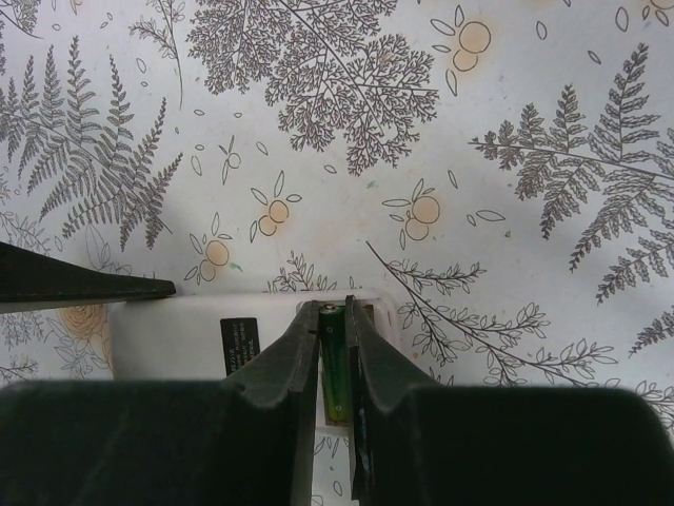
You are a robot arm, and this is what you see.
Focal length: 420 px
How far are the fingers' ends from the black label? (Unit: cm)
4.3 cm away.
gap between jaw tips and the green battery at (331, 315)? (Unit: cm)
I estimate 0.9 cm.
